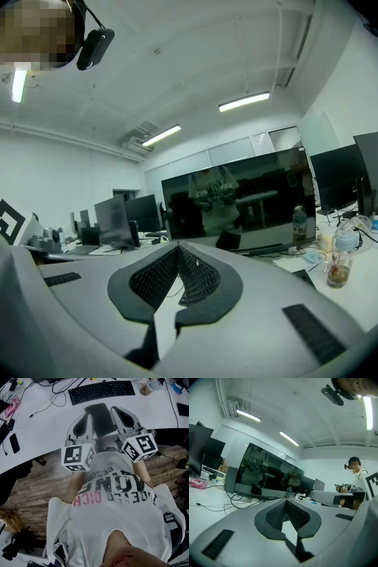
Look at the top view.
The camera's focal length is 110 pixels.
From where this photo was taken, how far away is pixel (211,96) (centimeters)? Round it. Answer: 247 centimeters
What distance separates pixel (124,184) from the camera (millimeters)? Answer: 3183 millimeters
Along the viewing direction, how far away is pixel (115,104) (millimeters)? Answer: 1891 millimeters
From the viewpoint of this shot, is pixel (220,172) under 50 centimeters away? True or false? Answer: true
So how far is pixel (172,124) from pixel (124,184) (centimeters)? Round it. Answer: 249 centimeters
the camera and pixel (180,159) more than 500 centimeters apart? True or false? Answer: false
